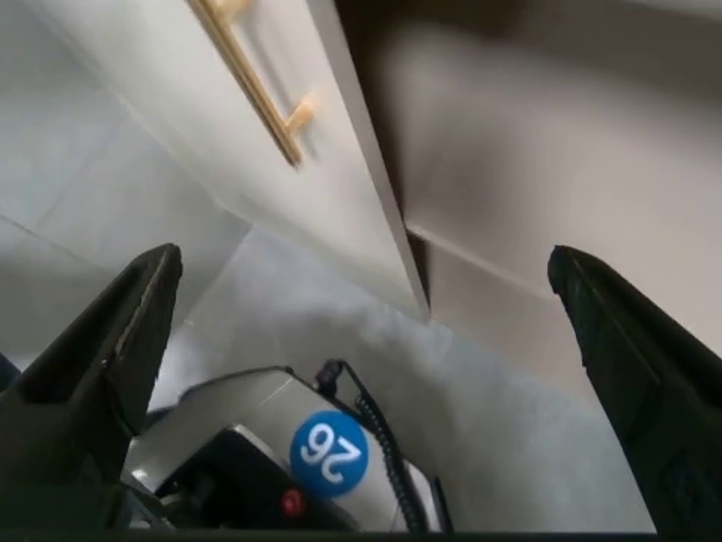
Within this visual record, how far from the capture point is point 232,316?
3.056 feet

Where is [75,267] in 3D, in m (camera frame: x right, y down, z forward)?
(-0.445, -0.006, 0.738)

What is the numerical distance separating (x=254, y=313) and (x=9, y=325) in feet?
1.28

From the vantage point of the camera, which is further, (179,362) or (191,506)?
(179,362)

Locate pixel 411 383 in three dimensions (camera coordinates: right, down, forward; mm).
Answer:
(80, 181, 799)

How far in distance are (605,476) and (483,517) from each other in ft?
0.58

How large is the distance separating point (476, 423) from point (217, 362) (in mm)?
481

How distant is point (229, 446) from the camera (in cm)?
66.7

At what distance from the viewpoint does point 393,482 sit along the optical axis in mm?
614

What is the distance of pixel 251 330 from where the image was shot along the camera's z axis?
2.990 ft

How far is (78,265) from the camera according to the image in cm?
74.1

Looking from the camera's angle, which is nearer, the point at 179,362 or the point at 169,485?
the point at 169,485

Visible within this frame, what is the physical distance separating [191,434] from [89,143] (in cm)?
42.8

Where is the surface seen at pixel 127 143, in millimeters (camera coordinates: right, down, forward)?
(-335, -182, 682)

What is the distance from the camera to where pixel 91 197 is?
69.8 centimetres

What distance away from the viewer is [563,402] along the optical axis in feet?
2.40

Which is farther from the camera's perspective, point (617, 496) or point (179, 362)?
point (179, 362)

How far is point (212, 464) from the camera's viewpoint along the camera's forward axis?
2.182 feet

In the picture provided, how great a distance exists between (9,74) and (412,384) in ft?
2.24

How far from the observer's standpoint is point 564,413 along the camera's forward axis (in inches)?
28.64

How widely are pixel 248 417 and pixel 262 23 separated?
0.57m
